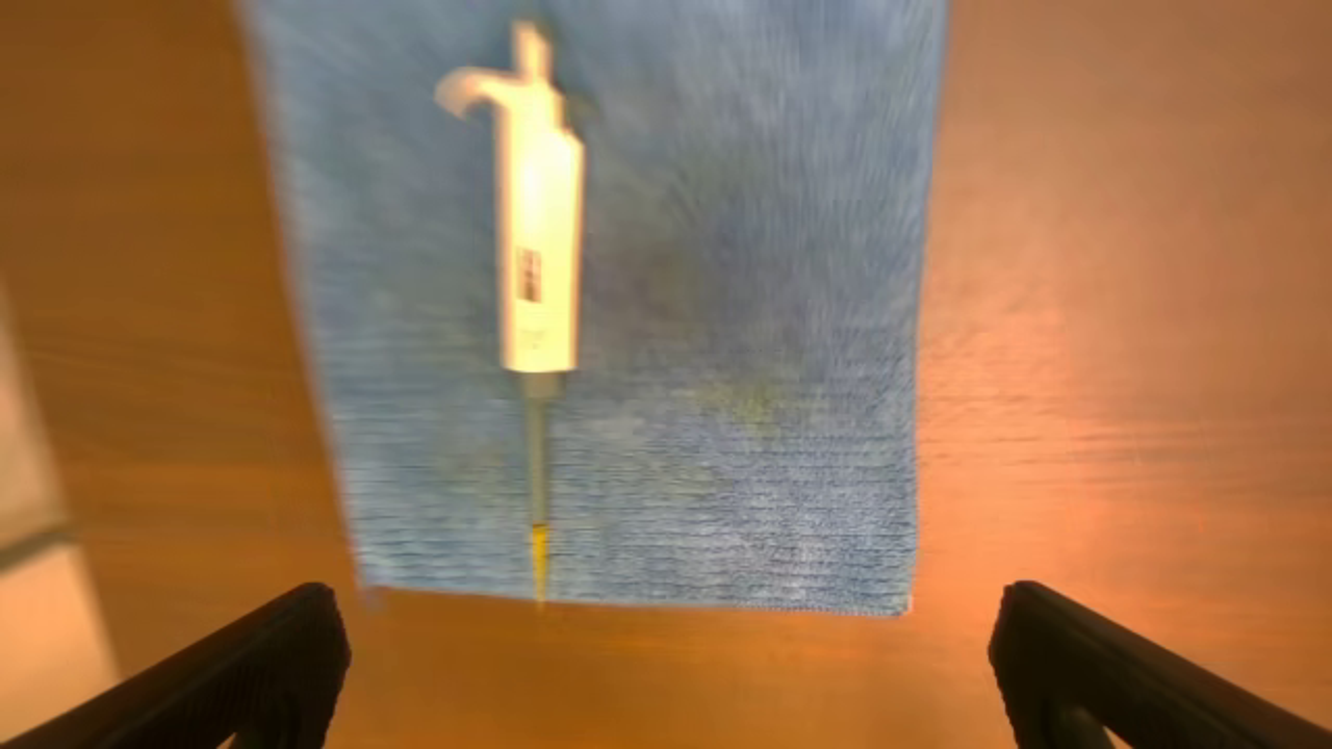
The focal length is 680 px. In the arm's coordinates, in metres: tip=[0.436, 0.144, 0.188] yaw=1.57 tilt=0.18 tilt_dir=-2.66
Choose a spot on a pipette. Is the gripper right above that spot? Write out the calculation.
Pipette: pixel (540, 209)
Spot straight below the gripper: (721, 324)
Gap right in the image ≈ -0.067 m
Gap up in the image ≈ 0.047 m
Image right, in the arm's axes = (cos(yaw), sin(yaw)) = (cos(1.57), sin(1.57)) = (0.001, 1.000)
Image up, in the arm's axes = (-sin(yaw), cos(yaw)) = (-1.000, 0.001)
Move = gap right × image right + gap up × image up = -0.067 × (0.001, 1.000) + 0.047 × (-1.000, 0.001) = (-0.047, -0.067) m
Target = tip + move = (0.436, 0.144) + (-0.047, -0.067) = (0.389, 0.077) m
Length of the move = √((-0.047)² + (-0.067)²) = 0.082 m
Lined up (within 0.02 m)? 0.082 ≥ 0.02, so no
